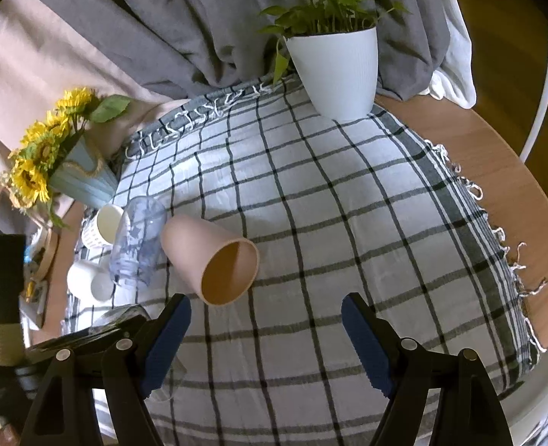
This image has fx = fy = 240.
[request] Ranking pixel (296, 433) and pixel (437, 170) by distance from the camera, which comes out farther?
[reply] Farther: pixel (437, 170)
[request] Find the depth of pixel (354, 120).
[reply] 34.0 cm or so.
[request] Would pixel (191, 228) be more than 10 cm from the camera in this shot? Write 1 for yes and 0 for no.
[reply] 1
[request] Are the camera and pixel (268, 258) separated by more than 63 cm? Write 1 for yes and 0 for no.
[reply] 0
[request] How far away does pixel (109, 141) sit from the point where this was shot?
[reply] I'd estimate 44.6 cm.
[request] How far away does pixel (241, 175) sit from the point where this was shot?
[reply] Somewhere near 34.2 cm.
